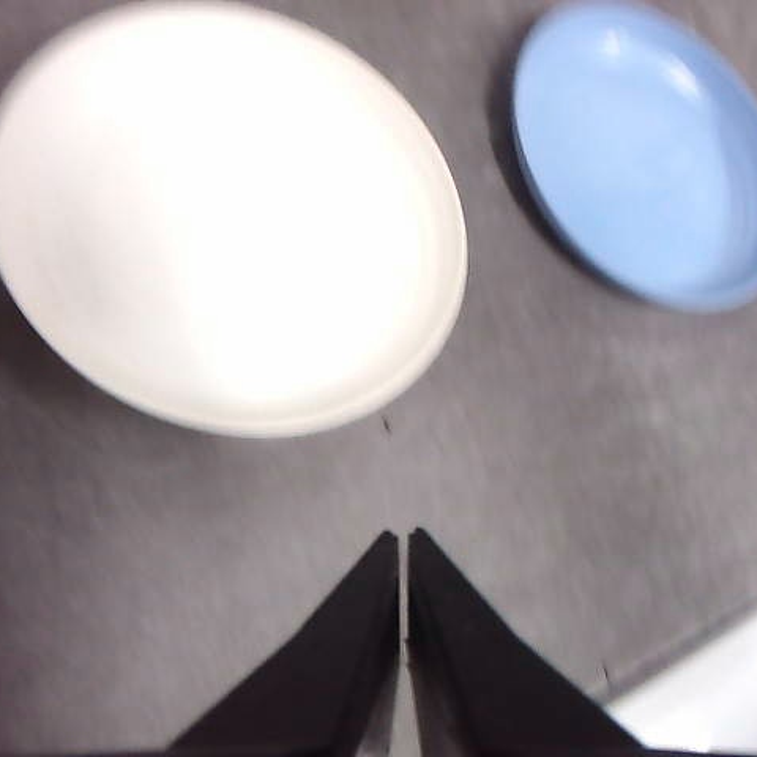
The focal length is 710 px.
Left/right offset of the blue plate at [650, 153] with respect to the end effector in centimetres? Digits only. Positive means right.

+15.3

whats the distance to the white plate at [223, 213] from the gripper fingers
In centimetres, please. Digits only.

24.3

If I'm looking through this camera, how far away is the blue plate at [650, 153] in centimetres? Digits only.

45.1

wrist camera vertical offset from the gripper axis to the blue plate at [650, 153]
In centimetres, please. Digits only. Positive means down.

-4.6

